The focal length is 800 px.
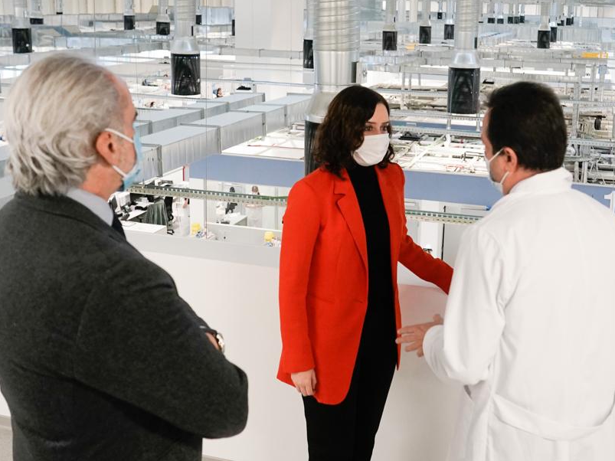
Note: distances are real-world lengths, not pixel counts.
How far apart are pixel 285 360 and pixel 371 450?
0.40 meters

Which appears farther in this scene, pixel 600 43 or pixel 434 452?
pixel 600 43

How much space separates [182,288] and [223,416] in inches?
58.9

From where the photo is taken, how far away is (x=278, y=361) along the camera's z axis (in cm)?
256

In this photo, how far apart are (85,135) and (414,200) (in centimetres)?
588

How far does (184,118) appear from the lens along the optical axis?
7536mm

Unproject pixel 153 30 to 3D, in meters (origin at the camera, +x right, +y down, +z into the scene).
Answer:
(-4.05, -5.30, 21.49)

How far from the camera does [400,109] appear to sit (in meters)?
11.8

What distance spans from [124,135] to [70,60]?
0.42ft

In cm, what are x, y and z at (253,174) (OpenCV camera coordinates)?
(-50, -52, 749)

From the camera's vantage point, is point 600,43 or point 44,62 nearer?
point 44,62

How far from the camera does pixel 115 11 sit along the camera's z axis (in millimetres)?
24047

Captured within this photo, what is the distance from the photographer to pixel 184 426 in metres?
1.17

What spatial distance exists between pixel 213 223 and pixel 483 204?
2611mm

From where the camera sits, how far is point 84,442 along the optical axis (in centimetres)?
120

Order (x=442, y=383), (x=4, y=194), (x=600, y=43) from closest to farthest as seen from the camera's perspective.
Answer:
1. (x=442, y=383)
2. (x=4, y=194)
3. (x=600, y=43)

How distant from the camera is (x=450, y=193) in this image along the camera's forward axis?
6.78 m

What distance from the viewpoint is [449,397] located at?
7.76ft

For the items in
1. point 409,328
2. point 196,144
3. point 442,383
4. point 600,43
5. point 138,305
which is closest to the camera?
point 138,305

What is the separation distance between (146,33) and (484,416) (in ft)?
63.6

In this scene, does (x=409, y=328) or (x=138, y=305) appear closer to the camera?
(x=138, y=305)

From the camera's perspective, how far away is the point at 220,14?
2518 centimetres

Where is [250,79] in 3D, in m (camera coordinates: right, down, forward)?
(-0.93, -2.50, 13.29)
